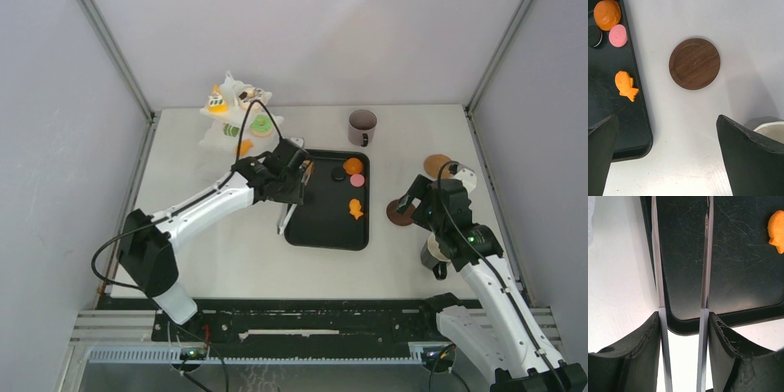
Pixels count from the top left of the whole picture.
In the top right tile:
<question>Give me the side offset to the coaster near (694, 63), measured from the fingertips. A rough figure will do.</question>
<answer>5 centimetres right.</answer>
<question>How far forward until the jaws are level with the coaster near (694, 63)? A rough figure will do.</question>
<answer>16 centimetres.</answer>
